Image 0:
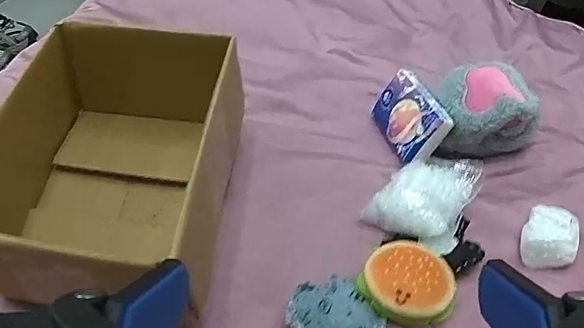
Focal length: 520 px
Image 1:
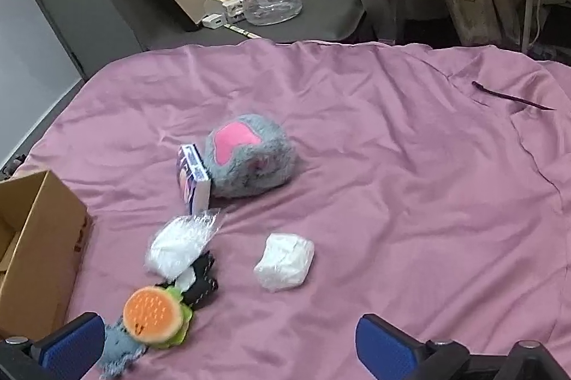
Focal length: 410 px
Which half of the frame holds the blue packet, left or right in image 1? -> Left
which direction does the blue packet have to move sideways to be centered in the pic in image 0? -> Left
